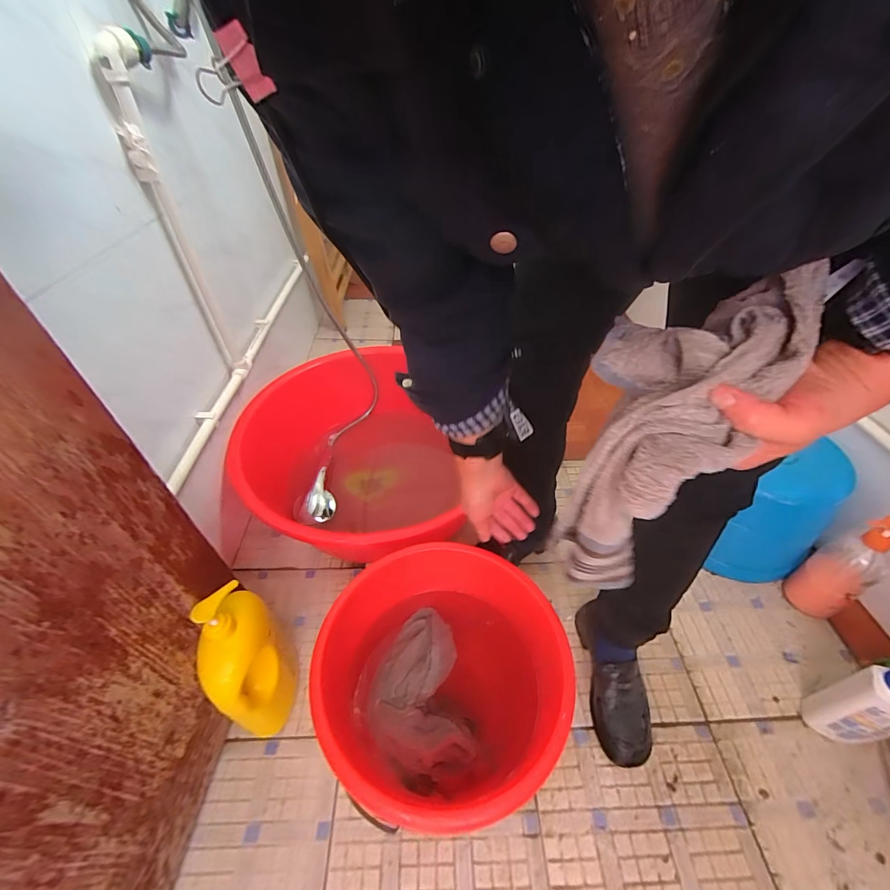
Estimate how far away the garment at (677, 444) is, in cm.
31.7
